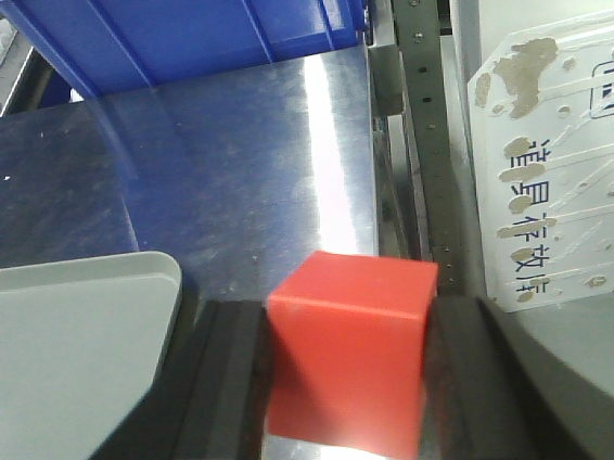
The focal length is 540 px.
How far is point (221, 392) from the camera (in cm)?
8.6
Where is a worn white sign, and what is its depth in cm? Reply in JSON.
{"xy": [572, 99], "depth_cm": 80.5}
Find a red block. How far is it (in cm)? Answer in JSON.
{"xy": [348, 316], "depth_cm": 10.7}
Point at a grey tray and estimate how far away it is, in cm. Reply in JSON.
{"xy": [88, 322], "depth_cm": 36.4}
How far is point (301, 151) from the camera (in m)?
0.439
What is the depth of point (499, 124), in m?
0.825
